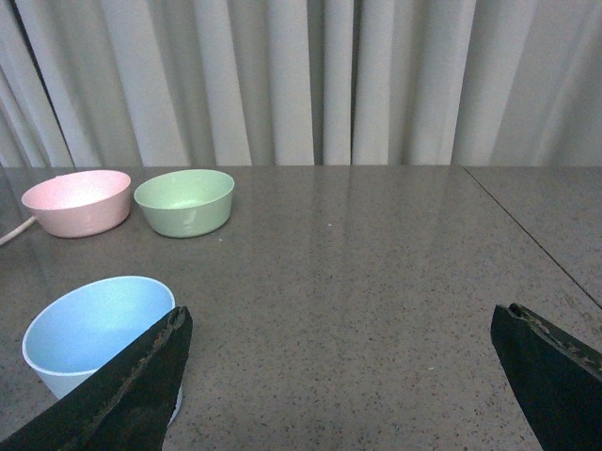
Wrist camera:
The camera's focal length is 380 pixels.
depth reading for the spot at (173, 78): 60.0 cm
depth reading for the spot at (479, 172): 61.4 cm
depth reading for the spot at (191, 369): 27.7 cm
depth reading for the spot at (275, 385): 26.4 cm
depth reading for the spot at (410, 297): 34.5 cm
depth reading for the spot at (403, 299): 34.3 cm
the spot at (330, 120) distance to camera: 61.2 cm
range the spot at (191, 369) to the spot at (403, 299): 19.1 cm
